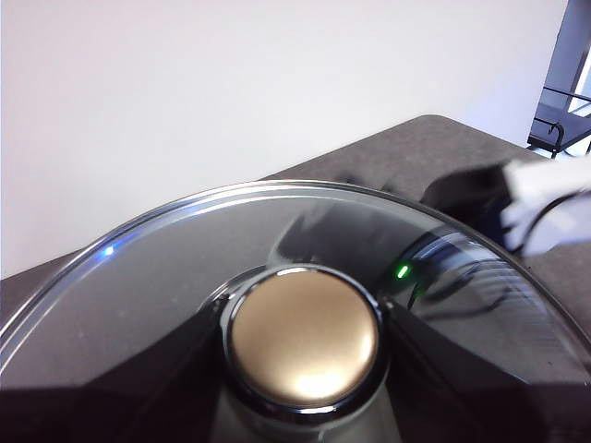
Need depth of the lid near (278,250) from the camera. Report lengths in millimetres. 190 mm
Need depth of pixel (570,177) from the camera. Report lengths in millimetres. 330 mm
Need depth of pixel (326,108) from the camera. Report lengths in millimetres. 1006 mm
Need depth of pixel (557,25) from the camera. Report lengths in millimetres. 1432 mm
Need depth of pixel (240,374) from the camera. Report lengths in millimetres. 92 mm
Need depth of pixel (6,179) from the camera. Report lengths in millimetres. 664 mm
what depth is pixel (510,54) at
Report lengths in millimetres. 1357 mm
depth of pixel (399,65)
Report lengths in millimetres. 1079 mm
